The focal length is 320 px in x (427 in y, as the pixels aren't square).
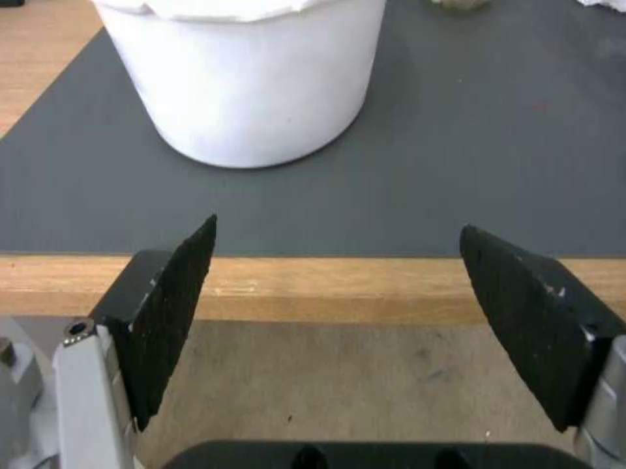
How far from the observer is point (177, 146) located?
23.7cm

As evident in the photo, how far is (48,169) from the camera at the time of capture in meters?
0.241

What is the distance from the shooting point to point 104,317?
0.078 meters

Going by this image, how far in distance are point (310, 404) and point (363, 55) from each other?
31.94 inches

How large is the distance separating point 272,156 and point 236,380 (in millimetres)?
817

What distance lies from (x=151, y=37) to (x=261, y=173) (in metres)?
0.094

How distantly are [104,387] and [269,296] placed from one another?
0.117m

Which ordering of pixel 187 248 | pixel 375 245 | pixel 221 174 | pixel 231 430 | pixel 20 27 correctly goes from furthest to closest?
pixel 231 430 → pixel 20 27 → pixel 221 174 → pixel 375 245 → pixel 187 248

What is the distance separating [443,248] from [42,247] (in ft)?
0.838

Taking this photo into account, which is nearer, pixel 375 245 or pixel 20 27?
pixel 375 245

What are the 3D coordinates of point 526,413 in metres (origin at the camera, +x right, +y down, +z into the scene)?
(0.591, 0.366, 0.847)

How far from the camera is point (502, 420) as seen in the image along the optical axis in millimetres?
841

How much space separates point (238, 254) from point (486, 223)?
16.3 cm

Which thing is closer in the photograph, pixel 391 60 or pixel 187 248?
pixel 187 248

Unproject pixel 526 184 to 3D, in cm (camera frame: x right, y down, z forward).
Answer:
(15.9, -2.8, 22.9)

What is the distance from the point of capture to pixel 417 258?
19.3 cm

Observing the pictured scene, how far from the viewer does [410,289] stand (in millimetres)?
181

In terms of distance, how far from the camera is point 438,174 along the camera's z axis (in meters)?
0.234

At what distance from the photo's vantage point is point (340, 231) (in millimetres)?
205

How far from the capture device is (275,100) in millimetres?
196

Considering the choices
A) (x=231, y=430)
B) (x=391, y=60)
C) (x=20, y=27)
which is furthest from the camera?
(x=231, y=430)

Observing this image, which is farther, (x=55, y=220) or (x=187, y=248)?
(x=55, y=220)

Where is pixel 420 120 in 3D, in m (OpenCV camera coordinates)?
(0.095, -0.075, 0.272)
